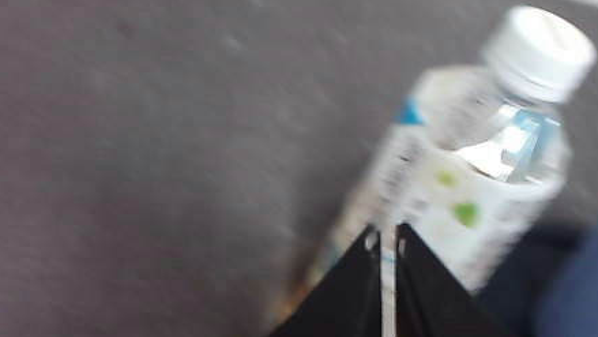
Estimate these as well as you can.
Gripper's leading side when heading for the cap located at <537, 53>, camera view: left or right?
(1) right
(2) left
(1)
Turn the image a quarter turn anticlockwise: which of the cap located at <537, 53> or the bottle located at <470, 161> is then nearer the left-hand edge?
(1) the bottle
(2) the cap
(2)
